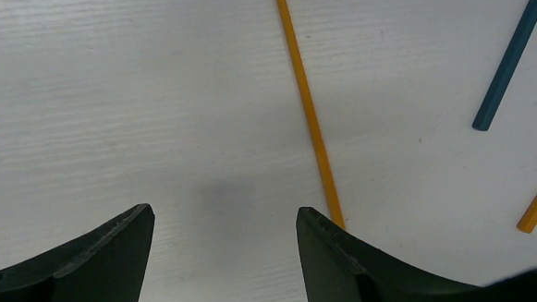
If the image were rotated by 180 degrees, would the orange stick at pixel x=309, y=106 lie to the right or left of the dark blue stick at pixel x=506, y=75? -> Right.
Which horizontal direction in the image must a gripper holding the orange stick at pixel x=309, y=106 go to deliver it to the dark blue stick at pixel x=506, y=75, right or left? -> Right.
